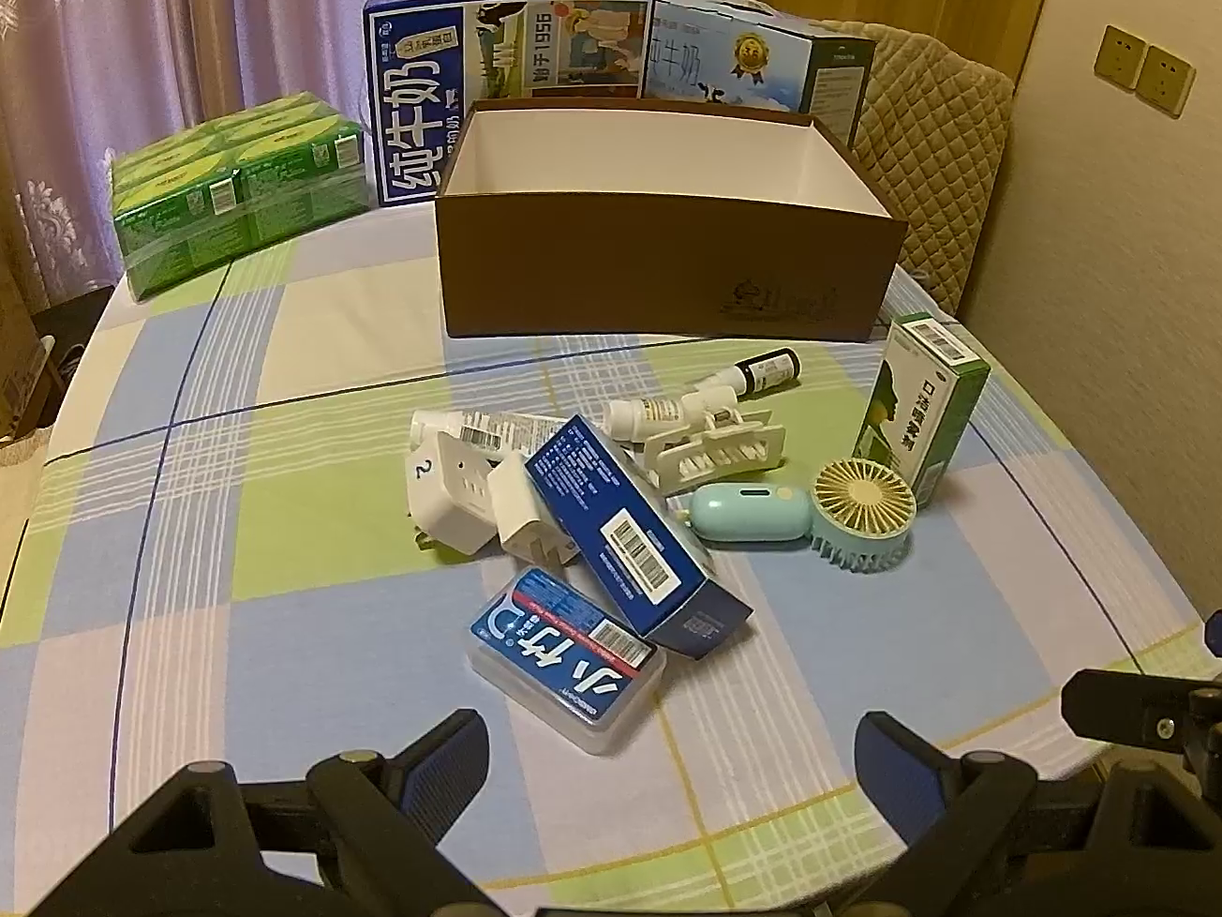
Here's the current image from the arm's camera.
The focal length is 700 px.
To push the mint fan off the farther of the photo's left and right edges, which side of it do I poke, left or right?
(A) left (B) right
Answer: B
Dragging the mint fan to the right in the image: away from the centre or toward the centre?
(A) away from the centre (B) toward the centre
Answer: A
